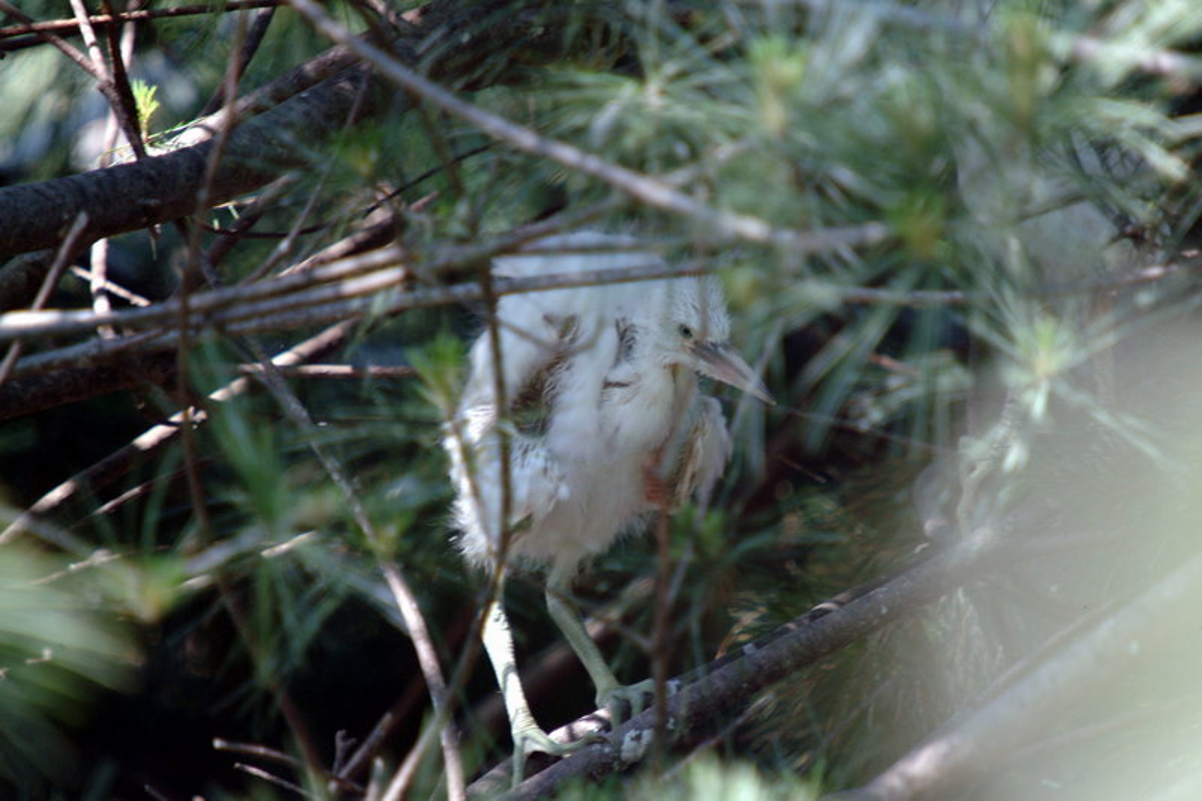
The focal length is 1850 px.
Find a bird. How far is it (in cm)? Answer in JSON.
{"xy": [583, 435], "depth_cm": 87.1}
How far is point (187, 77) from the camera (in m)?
1.087
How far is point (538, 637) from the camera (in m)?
1.133
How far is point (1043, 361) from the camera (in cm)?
58.9
